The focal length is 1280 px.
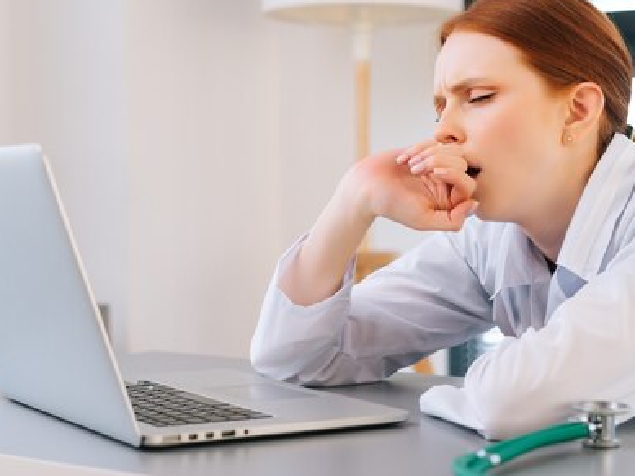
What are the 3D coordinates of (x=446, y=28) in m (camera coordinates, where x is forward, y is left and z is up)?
(1.41, -0.14, 0.23)

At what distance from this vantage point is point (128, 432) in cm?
93

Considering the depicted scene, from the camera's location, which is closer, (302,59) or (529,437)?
(529,437)

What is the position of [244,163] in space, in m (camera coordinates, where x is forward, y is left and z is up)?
(3.02, 0.17, 0.18)

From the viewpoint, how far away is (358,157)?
260 cm

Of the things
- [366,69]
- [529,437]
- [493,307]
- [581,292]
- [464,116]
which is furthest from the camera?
[366,69]

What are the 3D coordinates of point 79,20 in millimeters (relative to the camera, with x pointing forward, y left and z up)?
(2733, 510, 467)

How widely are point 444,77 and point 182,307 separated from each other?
1.63 metres

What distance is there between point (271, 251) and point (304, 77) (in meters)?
0.43

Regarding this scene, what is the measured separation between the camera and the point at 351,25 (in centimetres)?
266

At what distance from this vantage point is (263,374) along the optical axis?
1.37 metres

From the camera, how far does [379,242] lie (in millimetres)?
2953

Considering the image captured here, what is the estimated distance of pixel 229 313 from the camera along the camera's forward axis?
2.97m

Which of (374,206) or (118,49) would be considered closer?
(374,206)

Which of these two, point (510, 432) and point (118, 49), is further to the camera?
point (118, 49)

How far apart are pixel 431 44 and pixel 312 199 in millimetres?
464

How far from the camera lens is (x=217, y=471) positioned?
0.85 m

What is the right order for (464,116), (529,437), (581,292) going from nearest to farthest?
(529,437)
(581,292)
(464,116)

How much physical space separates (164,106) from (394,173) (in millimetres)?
1522

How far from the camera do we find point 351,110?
2959 mm

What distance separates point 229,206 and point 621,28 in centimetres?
97

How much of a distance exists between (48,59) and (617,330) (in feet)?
6.64

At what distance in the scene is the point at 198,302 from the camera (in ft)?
9.49
